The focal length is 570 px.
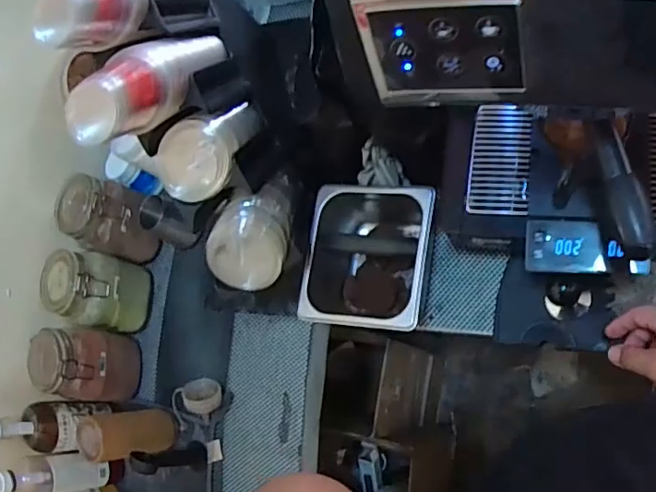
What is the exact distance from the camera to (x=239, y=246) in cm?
66.5

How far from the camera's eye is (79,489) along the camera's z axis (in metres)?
0.82

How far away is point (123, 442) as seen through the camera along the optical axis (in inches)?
28.79

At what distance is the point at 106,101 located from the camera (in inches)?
18.72

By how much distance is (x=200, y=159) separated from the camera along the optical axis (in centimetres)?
66.1

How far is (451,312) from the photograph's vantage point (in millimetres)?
733

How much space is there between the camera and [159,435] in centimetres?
80.0

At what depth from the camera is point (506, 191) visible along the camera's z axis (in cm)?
60.9

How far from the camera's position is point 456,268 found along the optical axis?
0.75 metres
